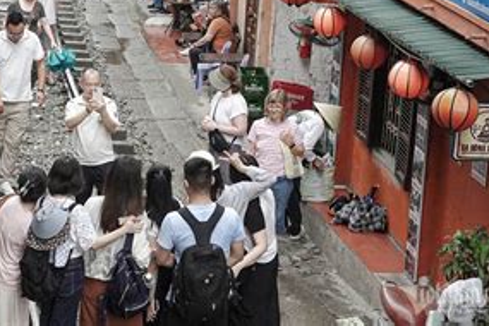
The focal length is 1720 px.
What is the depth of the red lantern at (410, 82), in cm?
1296.9
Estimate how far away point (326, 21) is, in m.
15.883
